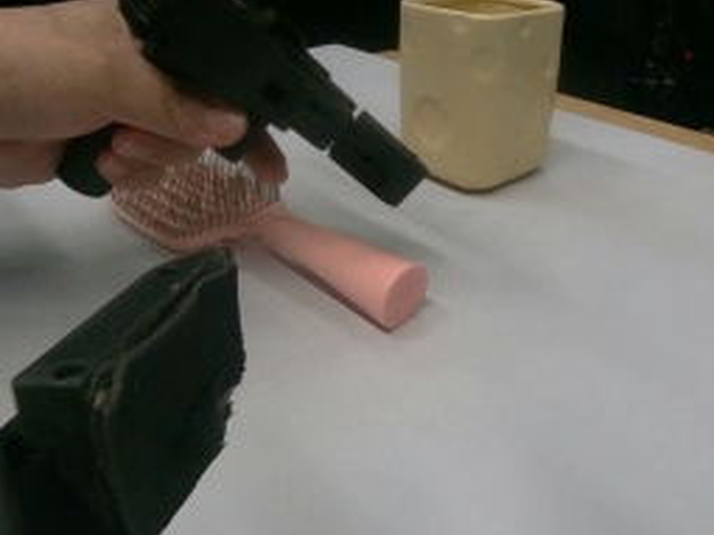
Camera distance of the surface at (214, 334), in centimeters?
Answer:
8.8 cm
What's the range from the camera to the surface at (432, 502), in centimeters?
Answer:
19.7 cm
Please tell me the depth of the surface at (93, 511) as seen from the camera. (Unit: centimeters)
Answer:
7.0 cm
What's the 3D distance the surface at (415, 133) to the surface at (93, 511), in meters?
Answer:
0.347 m
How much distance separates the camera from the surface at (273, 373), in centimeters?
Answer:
25.4 cm
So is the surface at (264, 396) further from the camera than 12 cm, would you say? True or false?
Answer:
true
